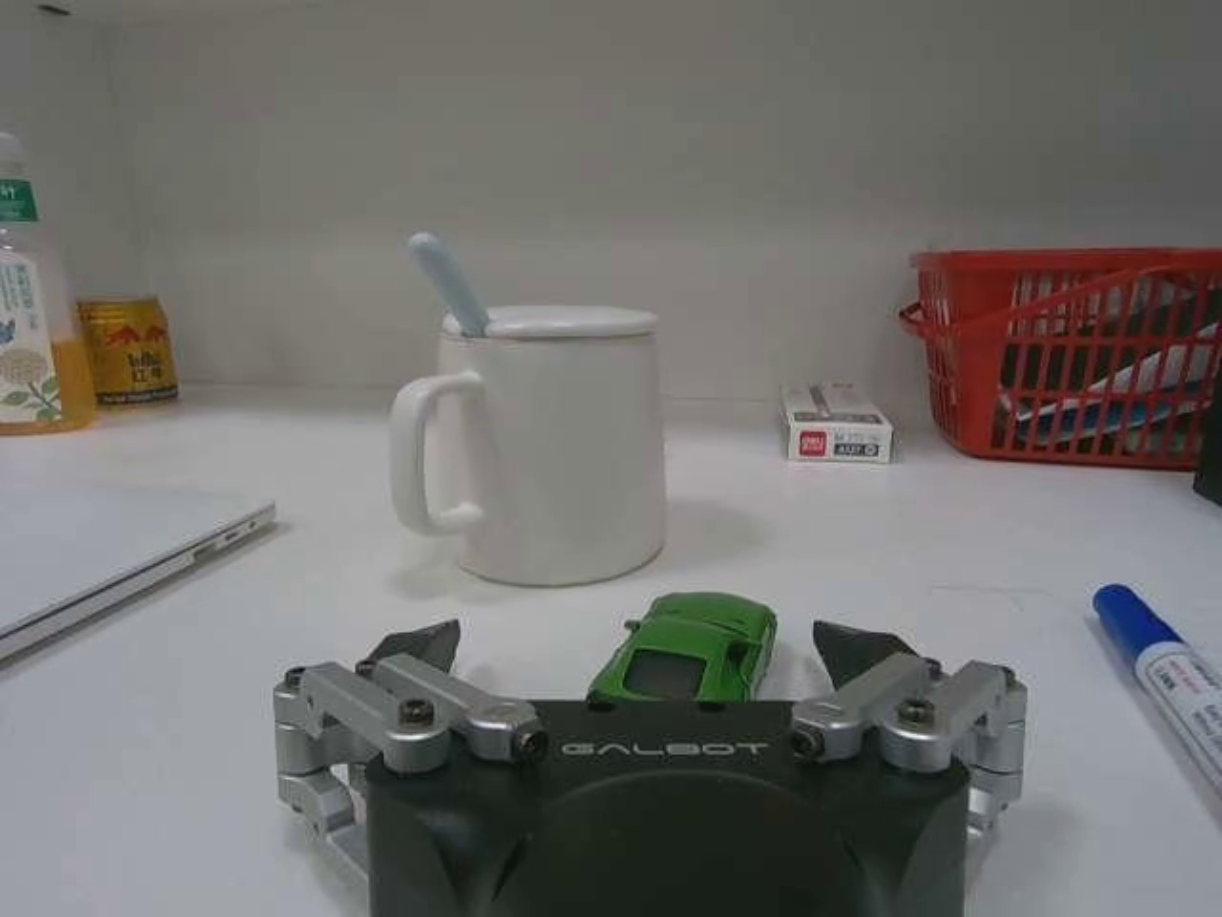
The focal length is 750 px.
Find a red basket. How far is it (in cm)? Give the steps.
Position in the image: (1079, 356)
Endpoints: (1062, 251), (1062, 463)
Size in pixels = 463 - 251 = 212 px
Physical size ≈ 11.6 cm
Depth = focal length * physical size / size in pixels = 750 * 11.6 / 212 = 41.0 cm
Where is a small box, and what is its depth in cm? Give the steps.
Position in the image: (835, 421)
Endpoints: (785, 423), (890, 423)
Size in pixels = 890 - 785 = 105 px
Physical size ≈ 5.8 cm
Depth = focal length * physical size / size in pixels = 750 * 5.8 / 105 = 41.4 cm
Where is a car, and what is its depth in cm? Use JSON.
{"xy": [680, 650], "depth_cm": 19.1}
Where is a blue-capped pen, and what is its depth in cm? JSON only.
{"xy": [1169, 673], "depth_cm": 18.9}
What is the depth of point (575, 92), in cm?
58.3
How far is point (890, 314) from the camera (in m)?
0.57
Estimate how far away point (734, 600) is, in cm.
22.2
